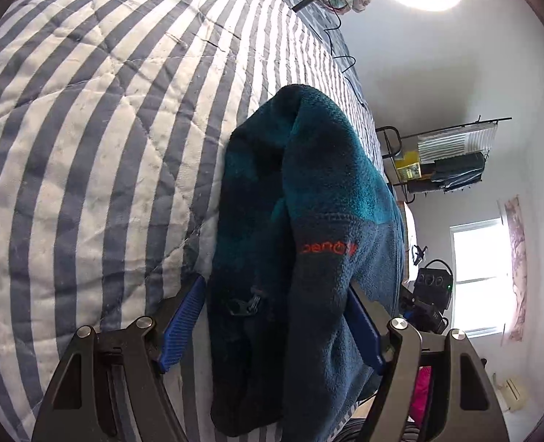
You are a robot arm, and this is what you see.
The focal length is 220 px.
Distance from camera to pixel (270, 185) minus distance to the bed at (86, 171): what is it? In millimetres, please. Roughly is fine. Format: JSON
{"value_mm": 49}
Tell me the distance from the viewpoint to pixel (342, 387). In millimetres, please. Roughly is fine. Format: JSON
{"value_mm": 87}
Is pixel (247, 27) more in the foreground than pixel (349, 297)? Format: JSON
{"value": false}
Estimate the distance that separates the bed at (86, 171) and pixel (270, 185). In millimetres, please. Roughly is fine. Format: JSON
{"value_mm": 95}
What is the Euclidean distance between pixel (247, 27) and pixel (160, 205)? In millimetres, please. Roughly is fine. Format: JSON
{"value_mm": 235}
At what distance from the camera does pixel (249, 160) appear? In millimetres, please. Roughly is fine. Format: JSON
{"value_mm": 129}
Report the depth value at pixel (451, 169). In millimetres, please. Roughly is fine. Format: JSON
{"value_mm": 1860}
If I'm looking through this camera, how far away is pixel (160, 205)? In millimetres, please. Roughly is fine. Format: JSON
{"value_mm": 101}
